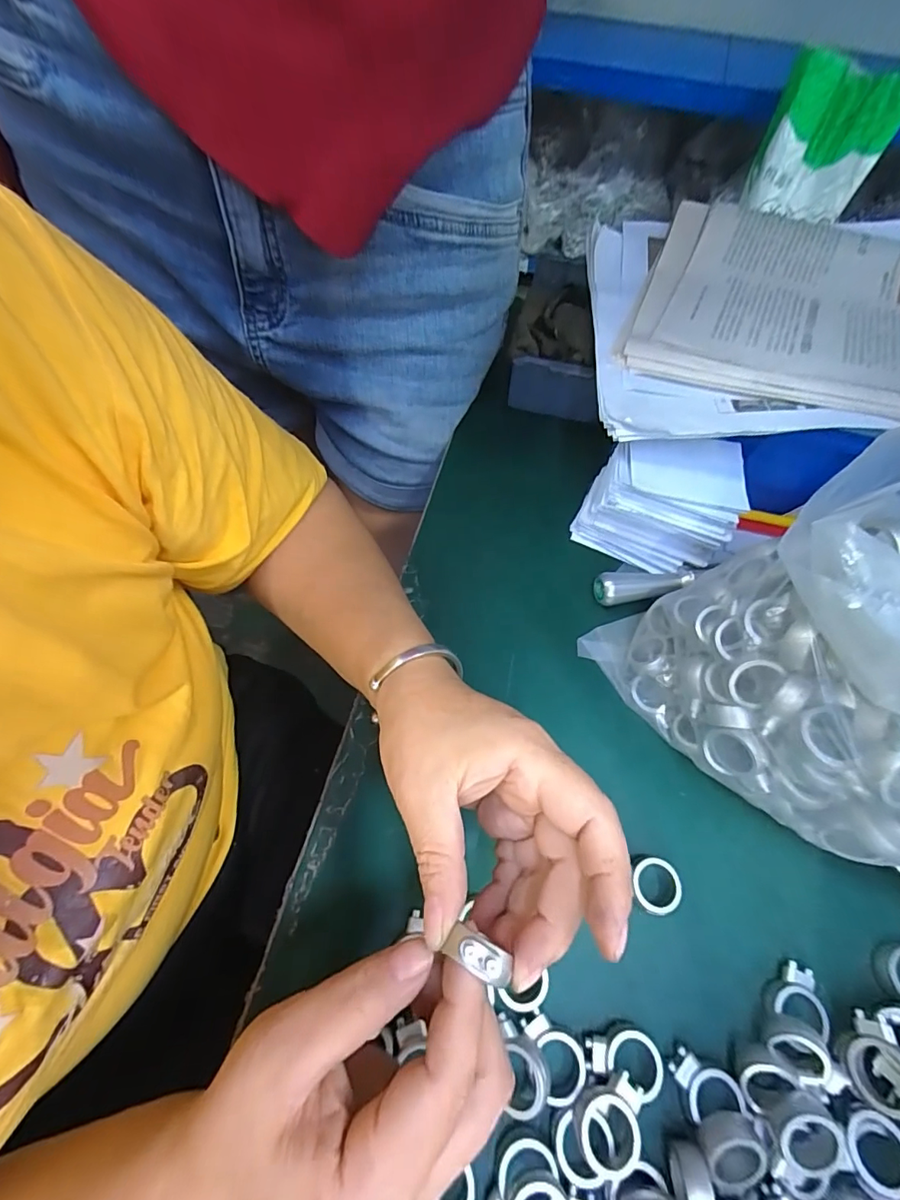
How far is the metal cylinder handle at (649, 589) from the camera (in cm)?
32.2
